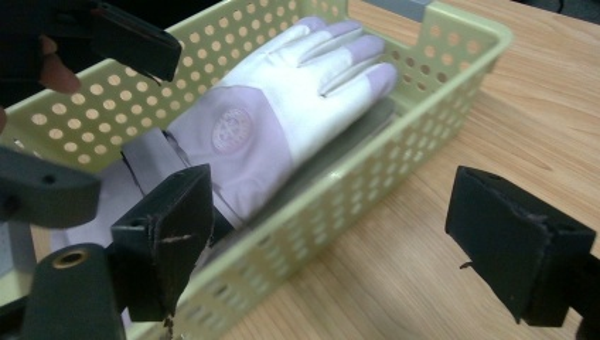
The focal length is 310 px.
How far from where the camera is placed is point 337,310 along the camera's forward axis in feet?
0.598

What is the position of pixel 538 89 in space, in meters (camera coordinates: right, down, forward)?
(0.203, -0.068, 0.259)

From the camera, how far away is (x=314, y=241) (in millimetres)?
182

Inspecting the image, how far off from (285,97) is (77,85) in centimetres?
11.3

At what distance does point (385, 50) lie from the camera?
0.848 ft

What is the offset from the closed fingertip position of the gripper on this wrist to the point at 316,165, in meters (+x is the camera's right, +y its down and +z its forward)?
(0.003, -0.010, 0.112)

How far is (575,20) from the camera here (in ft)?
1.000

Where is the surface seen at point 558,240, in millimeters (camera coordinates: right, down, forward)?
(51, 14, 60)

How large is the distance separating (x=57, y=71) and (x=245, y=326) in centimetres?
17.0

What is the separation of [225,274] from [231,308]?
4.3 cm

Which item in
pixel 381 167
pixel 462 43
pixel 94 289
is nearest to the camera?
pixel 94 289

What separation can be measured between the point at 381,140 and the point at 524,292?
0.300ft

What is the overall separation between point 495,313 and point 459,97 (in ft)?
0.414

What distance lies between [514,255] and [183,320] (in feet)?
0.421

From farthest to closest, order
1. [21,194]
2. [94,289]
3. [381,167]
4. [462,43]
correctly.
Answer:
1. [462,43]
2. [381,167]
3. [21,194]
4. [94,289]

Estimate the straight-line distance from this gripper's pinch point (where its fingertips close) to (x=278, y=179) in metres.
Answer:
0.063

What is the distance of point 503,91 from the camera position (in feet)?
0.866

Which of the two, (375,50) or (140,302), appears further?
(375,50)

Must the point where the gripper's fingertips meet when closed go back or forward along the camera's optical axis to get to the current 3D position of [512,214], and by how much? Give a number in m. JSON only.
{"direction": "back", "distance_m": 0.042}

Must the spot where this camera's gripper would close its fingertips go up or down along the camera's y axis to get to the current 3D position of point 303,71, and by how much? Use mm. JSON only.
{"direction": "up", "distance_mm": 70}

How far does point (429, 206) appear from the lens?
213 mm

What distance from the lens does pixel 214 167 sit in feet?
0.604

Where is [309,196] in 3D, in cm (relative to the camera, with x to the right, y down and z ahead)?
(0.4, 1.2, 13.6)

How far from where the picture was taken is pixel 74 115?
24.2 centimetres

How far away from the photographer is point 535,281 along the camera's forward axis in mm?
65

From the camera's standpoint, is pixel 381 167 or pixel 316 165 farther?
pixel 316 165
